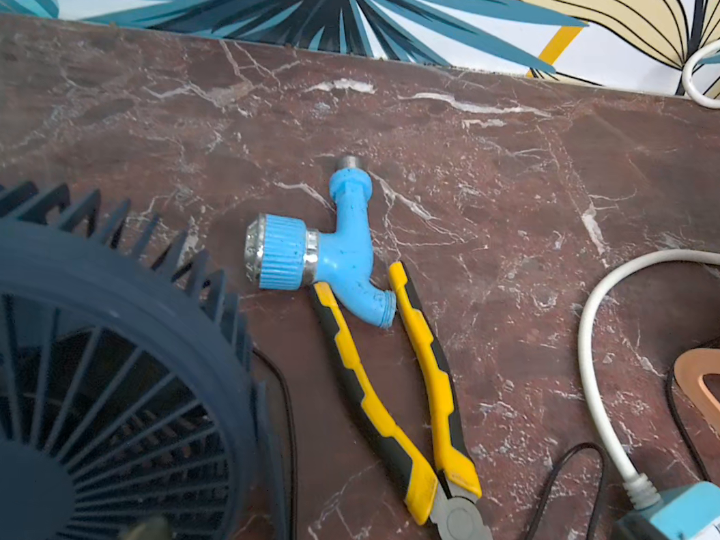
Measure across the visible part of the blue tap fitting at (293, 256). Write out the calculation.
True size ≈ 7.0 cm
Opposite edges: (245, 266), (370, 241)
Apparent size = sqrt((370 - 245)^2 + (266 - 241)^2) = 127 px
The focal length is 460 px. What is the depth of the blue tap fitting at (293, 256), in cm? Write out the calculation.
Depth = focal length * true size / apparent size = 460 * 7.0 / 127 = 25.4 cm
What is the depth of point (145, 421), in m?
0.122
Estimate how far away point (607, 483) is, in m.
0.235
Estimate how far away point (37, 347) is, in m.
0.109
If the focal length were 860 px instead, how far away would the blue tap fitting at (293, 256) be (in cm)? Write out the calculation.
Depth = focal length * true size / apparent size = 860 * 7.0 / 127 = 47.4 cm
